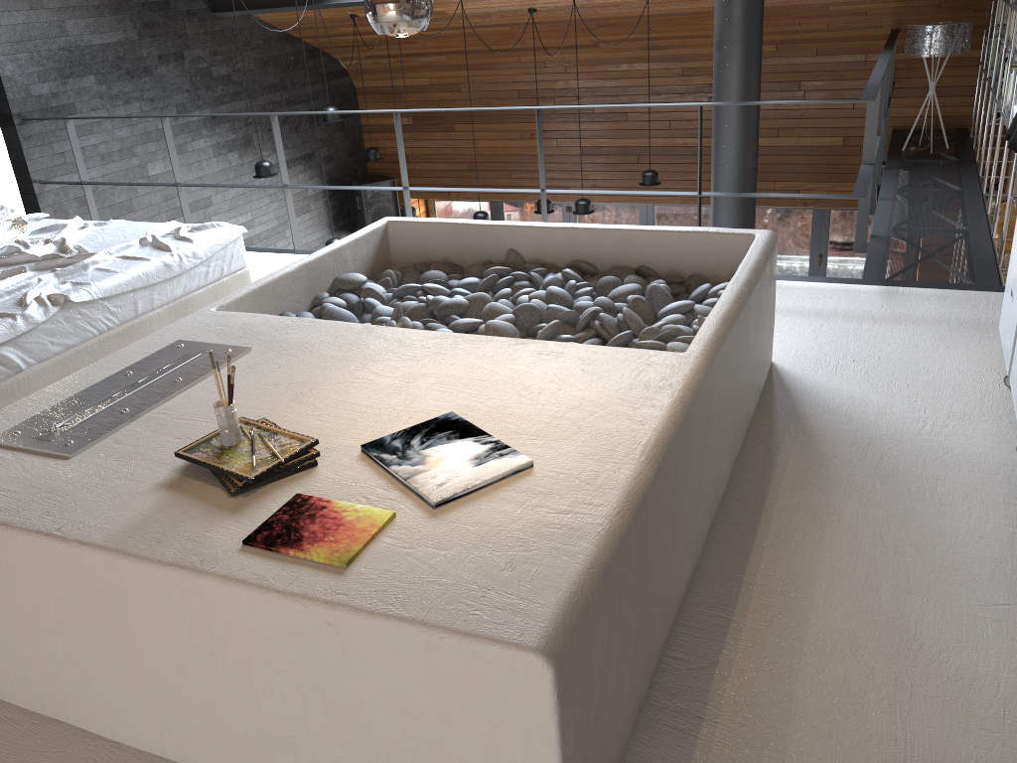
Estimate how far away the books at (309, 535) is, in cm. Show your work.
Opposite edges: (243, 544), (394, 513)
Actual size ≈ 31.6 cm
Size in pixels = √((394 - 243)² + (544 - 513)²) = 154 px
Focal length ≈ 880 px
Depth = focal length · actual size / size in pixels = 880 · 31.6 / 154 = 180.6 cm
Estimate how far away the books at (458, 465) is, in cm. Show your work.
Opposite edges: (361, 446), (532, 464)
Actual size ≈ 39.8 cm
Size in pixels = √((532 - 361)² + (464 - 446)²) = 172 px
Depth = focal length · actual size / size in pixels = 880 · 39.8 / 172 = 203.6 cm
